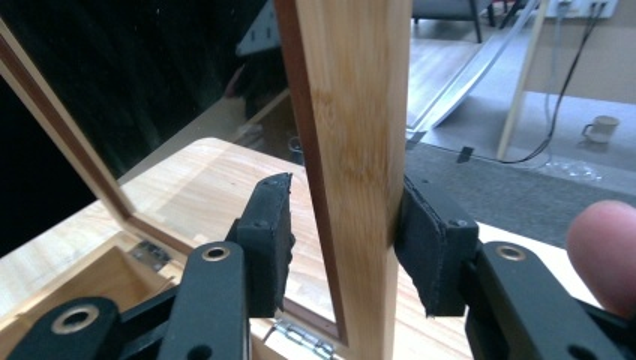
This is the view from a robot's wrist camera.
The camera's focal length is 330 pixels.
Question: Can you estimate how far the spot at pixel x=620, y=65 is from the spot at pixel x=449, y=159? [metres] Return JSON.
Answer: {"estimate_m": 0.65}

Question: distance from the spot at pixel x=576, y=203 to the spot at pixel x=438, y=98? [metres] Return JSON.
Answer: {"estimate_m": 1.00}

Question: How much is the distance from the spot at pixel x=464, y=191 to the spot at pixel x=99, y=221? [metres] Return JSON.
Answer: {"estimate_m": 1.28}

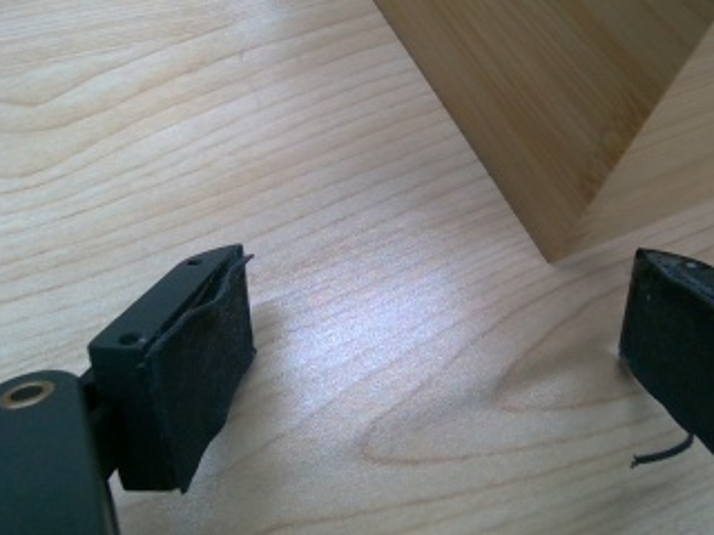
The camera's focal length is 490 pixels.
Question: Can you estimate how far the spot at pixel x=378, y=498 is from the spot at pixel x=130, y=279? [metres] Return JSON.
Answer: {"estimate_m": 0.07}

Question: distance from the spot at pixel x=168, y=261 to the spot at pixel x=378, y=206? [metres] Return JSON.
Answer: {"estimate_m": 0.05}

Question: How much is the distance from the spot at pixel x=438, y=157 to the spot at pixel x=175, y=368? [metres] Return JSON.
Answer: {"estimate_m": 0.09}

